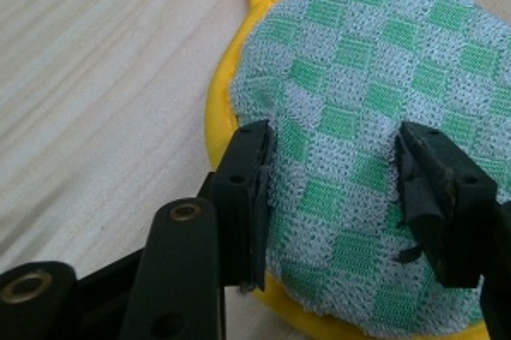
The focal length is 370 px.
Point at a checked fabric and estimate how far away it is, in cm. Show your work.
Position in the image: (378, 52)
Opposite edges: (272, 273), (506, 26)
Size in pixels = √((506 − 272)² + (273 − 26)²) = 340 px
Actual size ≈ 8.6 cm
Distance from the camera = focal length × actual size / size in pixels = 370 × 8.6 / 340 = 9.4 cm
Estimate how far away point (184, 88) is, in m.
0.134
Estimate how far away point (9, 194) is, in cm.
12.1
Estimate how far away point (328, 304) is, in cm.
8.2
